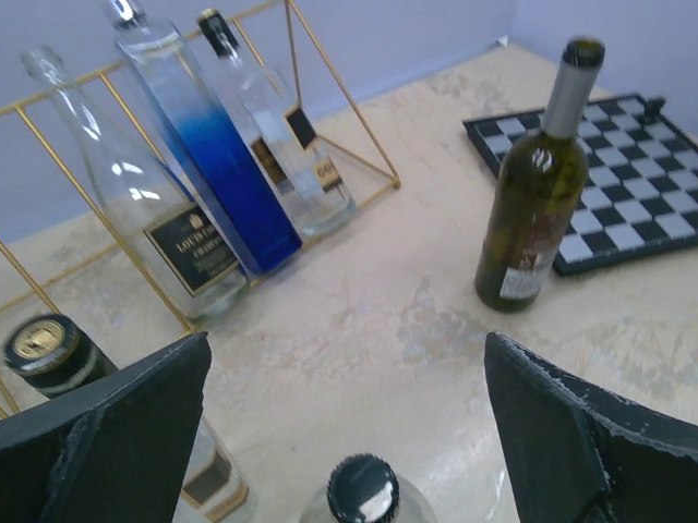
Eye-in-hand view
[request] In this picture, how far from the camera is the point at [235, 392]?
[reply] 48 centimetres
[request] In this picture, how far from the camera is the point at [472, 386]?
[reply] 47 centimetres
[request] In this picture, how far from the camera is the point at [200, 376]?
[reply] 14 centimetres
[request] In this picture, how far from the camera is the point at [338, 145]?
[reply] 74 centimetres
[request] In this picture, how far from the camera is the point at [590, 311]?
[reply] 52 centimetres
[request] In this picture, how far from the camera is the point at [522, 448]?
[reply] 11 centimetres
